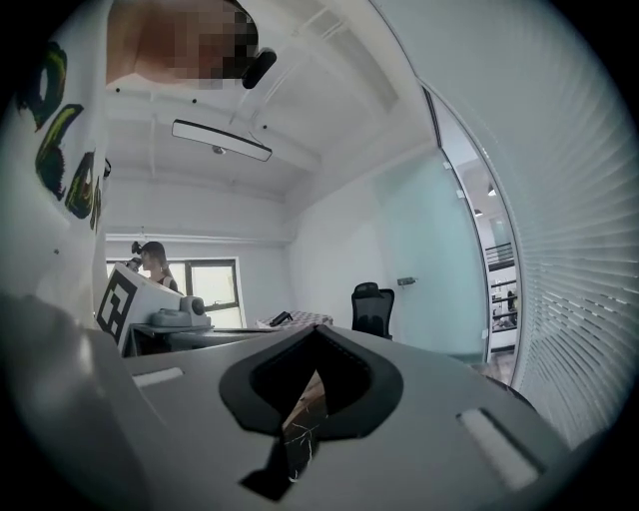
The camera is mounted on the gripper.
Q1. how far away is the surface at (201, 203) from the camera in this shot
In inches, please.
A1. 87.8

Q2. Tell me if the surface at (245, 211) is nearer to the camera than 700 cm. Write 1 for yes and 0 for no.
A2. 1

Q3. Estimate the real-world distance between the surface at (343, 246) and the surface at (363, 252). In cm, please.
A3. 35.7

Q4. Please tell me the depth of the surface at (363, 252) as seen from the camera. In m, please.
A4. 2.034

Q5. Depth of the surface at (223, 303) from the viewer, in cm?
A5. 267.1

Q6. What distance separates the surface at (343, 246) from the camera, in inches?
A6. 89.8

